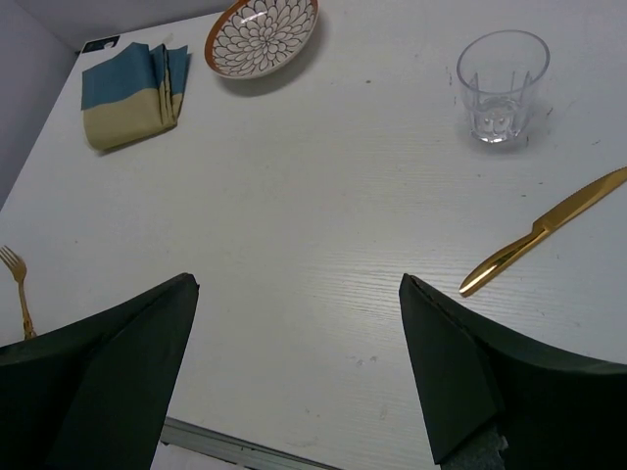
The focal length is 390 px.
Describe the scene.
A white table holds a patterned bowl, a folded blue and tan cloth, a clear glass, a gold knife and a gold fork. The items are spread around the edges, leaving the middle of the table empty. Two dark gripper fingers reach in from the bottom of the view.
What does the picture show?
A robot gripper's view of a white table with a bowl, a folded cloth, a glass and gold cutlery on it.
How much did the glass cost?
Can't tell from the photo.
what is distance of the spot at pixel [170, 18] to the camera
0.786 m
